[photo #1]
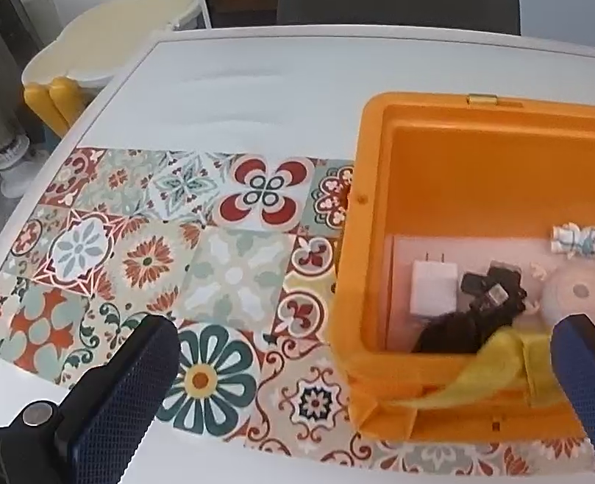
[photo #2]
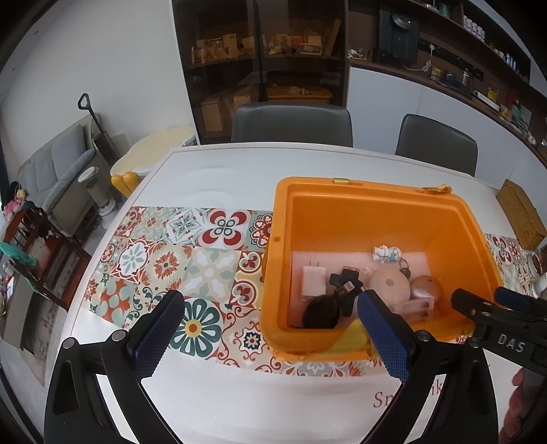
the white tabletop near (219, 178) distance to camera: 20.0 inches
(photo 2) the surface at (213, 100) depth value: 41.1 inches
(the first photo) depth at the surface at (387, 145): 10.9 inches
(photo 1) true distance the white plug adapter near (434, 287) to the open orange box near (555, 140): 5.4 inches
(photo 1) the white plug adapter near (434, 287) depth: 12.6 inches
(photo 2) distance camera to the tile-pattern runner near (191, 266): 13.8 inches
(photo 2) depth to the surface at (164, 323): 3.2 inches
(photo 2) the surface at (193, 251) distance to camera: 14.6 inches
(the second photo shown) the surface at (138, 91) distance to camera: 44.0 inches
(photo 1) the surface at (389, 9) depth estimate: 24.2 inches
